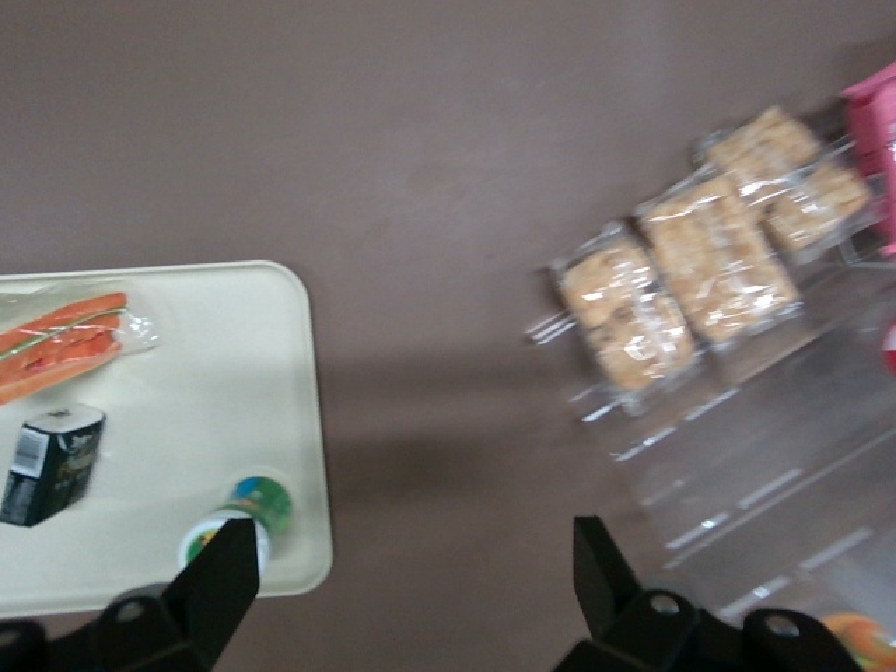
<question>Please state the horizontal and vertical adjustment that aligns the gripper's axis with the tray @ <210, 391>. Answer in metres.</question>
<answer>0.181 metres to the left and 0.023 metres down</answer>
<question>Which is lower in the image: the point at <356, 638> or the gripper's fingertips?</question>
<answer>the point at <356, 638></answer>
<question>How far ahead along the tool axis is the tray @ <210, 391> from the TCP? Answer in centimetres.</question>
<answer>26.2 centimetres</answer>
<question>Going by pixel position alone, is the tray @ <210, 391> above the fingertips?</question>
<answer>yes</answer>
